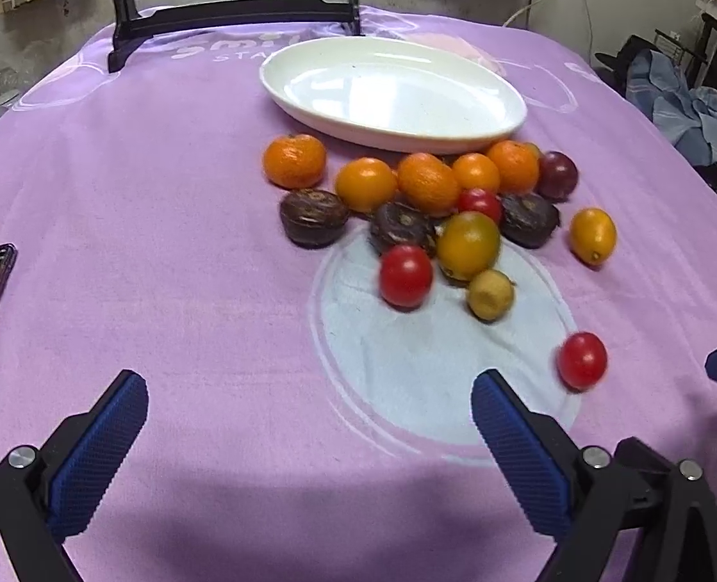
depth at pixel (515, 34): 22.5 inches
pixel (589, 369) z-depth: 7.0 inches
viewer distance to pixel (499, 218): 9.5 inches
pixel (640, 323) camera range: 8.7 inches
farther of pixel (306, 24) and pixel (177, 432): Pixel (306, 24)
